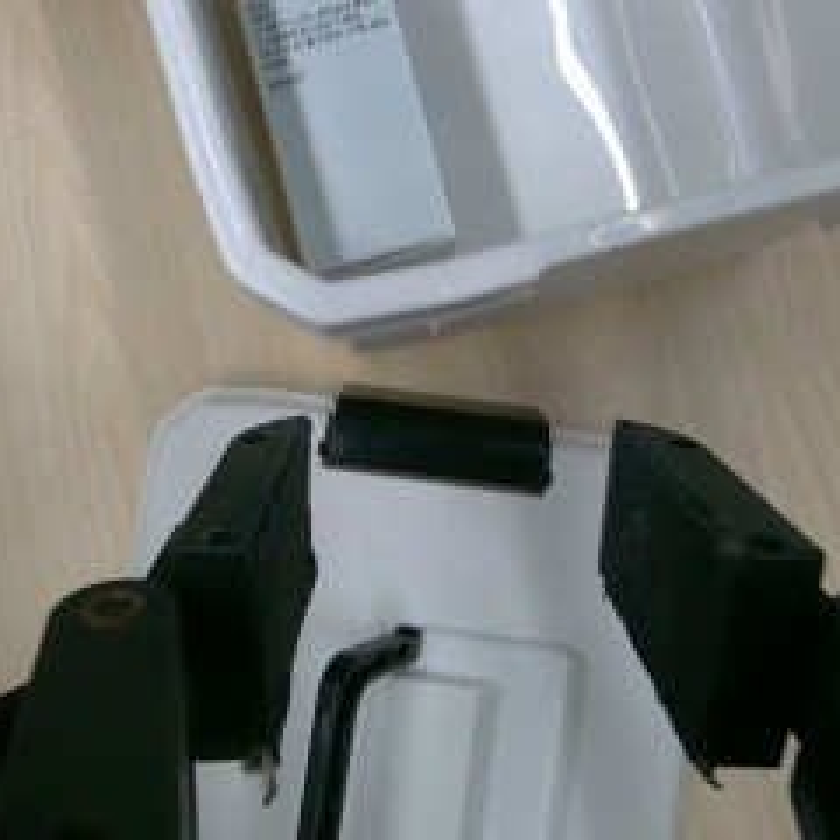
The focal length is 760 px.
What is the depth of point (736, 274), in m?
0.263
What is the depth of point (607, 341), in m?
0.262
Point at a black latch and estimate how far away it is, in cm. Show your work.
Position in the image: (439, 435)
Opposite edges: (330, 424), (552, 454)
Size in the image = sqrt((552 - 330)^2 + (454 - 424)^2) = 224 px
True size ≈ 6.8 cm
Distance = focal length * true size / size in the image = 760 * 6.8 / 224 = 23.1 cm
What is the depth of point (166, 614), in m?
0.067
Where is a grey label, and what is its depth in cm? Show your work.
Position in the image: (344, 134)
Opposite edges: (275, 144), (421, 108)
Size in the image = sqrt((421 - 275)^2 + (144 - 108)^2) = 150 px
True size ≈ 3.4 cm
Distance = focal length * true size / size in the image = 760 * 3.4 / 150 = 17.2 cm
